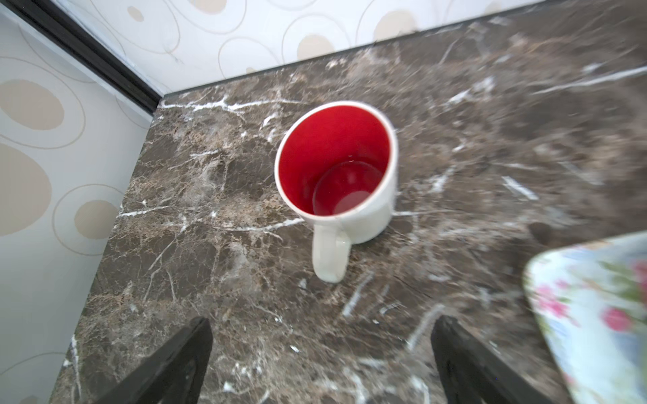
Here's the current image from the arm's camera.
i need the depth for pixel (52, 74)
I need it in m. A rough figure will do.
0.32 m
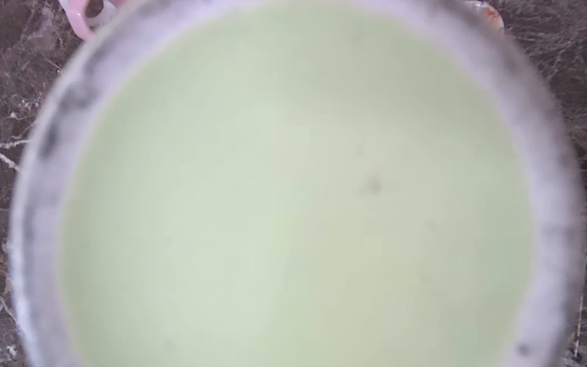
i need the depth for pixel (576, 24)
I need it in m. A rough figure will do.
0.26 m
